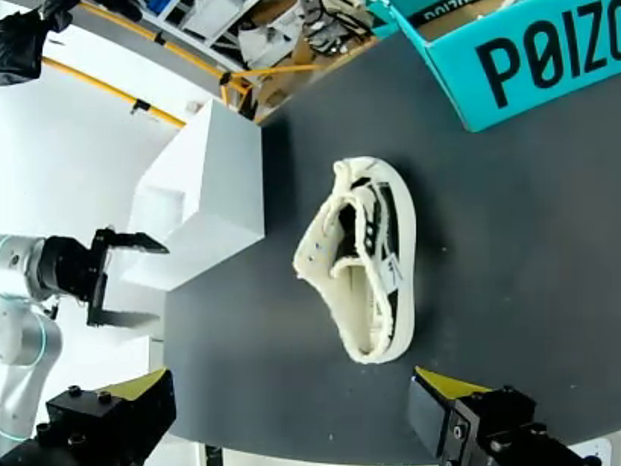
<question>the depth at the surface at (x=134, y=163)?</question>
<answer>Approx. 171.1 centimeters</answer>
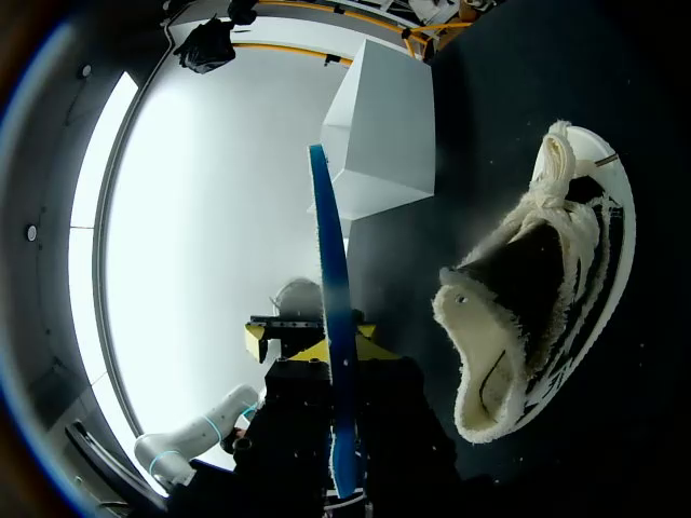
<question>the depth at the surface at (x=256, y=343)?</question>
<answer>Approx. 17.7 centimeters</answer>
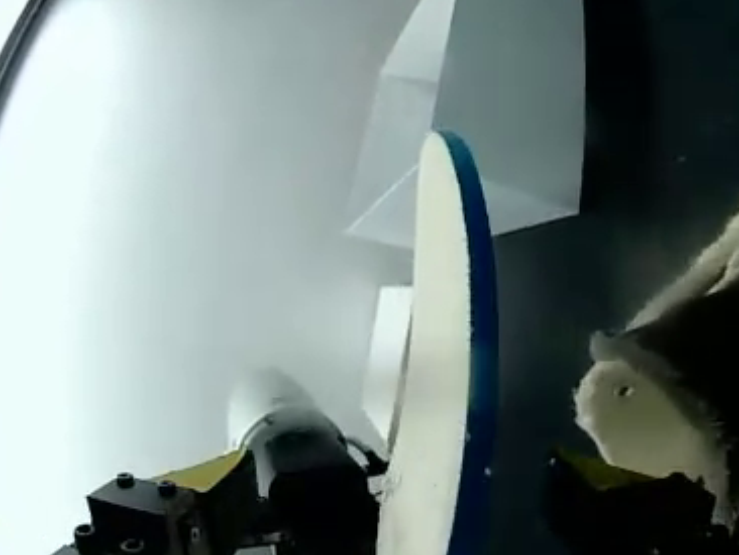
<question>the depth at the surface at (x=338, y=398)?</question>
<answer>Approx. 150.3 centimeters</answer>
